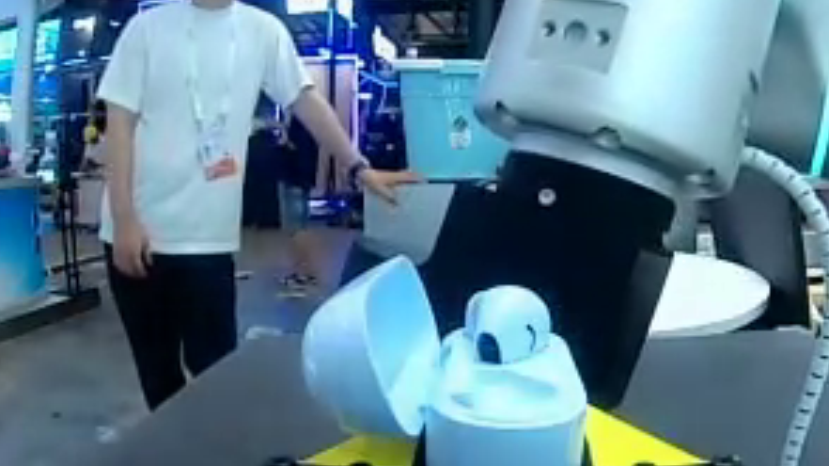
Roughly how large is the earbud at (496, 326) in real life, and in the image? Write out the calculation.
Real span ≈ 1.4 cm
Edges: (468, 336), (545, 311)
Apparent span = sqrt((545 - 468)^2 + (336 - 311)^2) = 81 px
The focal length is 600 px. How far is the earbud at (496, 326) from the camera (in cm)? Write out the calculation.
Depth = focal length * real span / apparent span = 600 * 1.4 / 81 = 10.4 cm
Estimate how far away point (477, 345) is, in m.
0.098
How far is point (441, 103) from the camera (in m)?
1.461
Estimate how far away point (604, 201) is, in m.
0.176
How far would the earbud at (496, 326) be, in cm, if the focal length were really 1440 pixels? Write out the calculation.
Depth = focal length * real span / apparent span = 1440 * 1.4 / 81 = 24.9 cm
